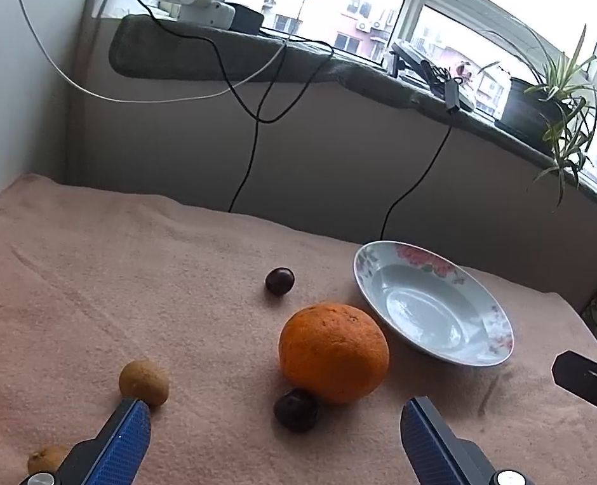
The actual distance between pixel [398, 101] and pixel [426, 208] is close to 18 centimetres.
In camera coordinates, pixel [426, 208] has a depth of 61 centimetres.
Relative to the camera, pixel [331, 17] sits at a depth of 118 centimetres.
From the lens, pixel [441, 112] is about 54 centimetres away.
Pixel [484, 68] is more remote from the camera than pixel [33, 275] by 97 centimetres.
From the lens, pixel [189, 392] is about 22 centimetres away.
